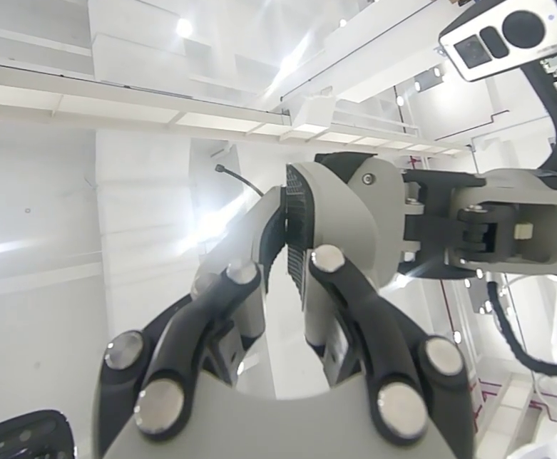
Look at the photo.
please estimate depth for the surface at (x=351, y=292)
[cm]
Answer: Relative to the camera, the surface at (x=351, y=292) sits at a depth of 8 cm.
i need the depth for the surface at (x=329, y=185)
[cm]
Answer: The estimated depth of the surface at (x=329, y=185) from the camera is 11 cm.
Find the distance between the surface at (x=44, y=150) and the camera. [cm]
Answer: The distance between the lens and the surface at (x=44, y=150) is 393 cm.
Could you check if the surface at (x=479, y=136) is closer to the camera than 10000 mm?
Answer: yes
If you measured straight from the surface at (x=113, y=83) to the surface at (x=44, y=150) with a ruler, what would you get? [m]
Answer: The direct distance between the surface at (x=113, y=83) and the surface at (x=44, y=150) works out to 1.21 m.
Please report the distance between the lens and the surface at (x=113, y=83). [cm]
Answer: The depth of the surface at (x=113, y=83) is 376 cm.
